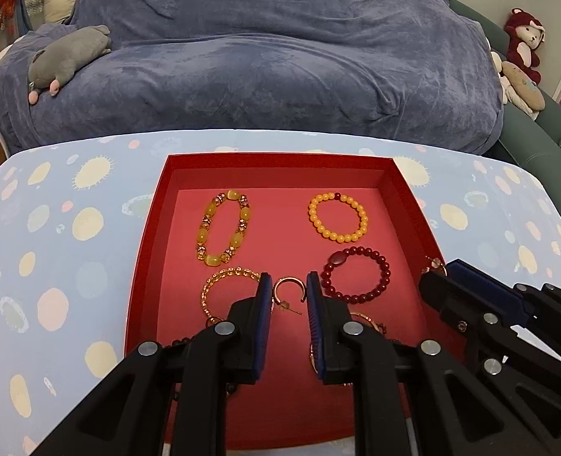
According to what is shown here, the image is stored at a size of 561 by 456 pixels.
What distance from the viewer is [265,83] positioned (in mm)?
651

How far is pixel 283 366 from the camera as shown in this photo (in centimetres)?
17.5

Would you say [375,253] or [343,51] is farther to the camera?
[343,51]

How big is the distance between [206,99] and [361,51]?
678 millimetres

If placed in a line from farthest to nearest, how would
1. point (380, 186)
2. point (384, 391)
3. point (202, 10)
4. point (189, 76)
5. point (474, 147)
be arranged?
point (474, 147) → point (202, 10) → point (189, 76) → point (380, 186) → point (384, 391)

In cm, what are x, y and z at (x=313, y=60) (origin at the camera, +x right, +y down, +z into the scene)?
(10.0, -52.4, 67.3)

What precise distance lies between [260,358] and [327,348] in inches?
0.85

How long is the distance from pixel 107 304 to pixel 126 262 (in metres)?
0.05

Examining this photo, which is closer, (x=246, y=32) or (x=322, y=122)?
(x=322, y=122)

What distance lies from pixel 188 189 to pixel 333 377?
0.815 feet

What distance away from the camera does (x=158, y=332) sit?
0.585 feet

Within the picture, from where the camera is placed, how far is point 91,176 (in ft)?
0.90

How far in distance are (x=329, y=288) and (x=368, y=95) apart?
0.71 metres

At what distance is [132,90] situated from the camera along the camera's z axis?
59.9 cm

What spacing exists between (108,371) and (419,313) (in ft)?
0.92

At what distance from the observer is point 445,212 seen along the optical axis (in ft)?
0.94

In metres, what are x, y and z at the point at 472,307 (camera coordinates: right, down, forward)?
(0.084, 0.037, 0.085)

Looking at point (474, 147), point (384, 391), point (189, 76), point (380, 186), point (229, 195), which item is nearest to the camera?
point (384, 391)

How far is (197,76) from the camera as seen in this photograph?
2.034 ft

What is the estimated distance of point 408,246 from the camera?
233 millimetres

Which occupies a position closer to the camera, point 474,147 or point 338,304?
point 338,304

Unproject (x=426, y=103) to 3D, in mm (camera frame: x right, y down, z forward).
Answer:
(509, -430, 707)

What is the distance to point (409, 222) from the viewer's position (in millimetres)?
230
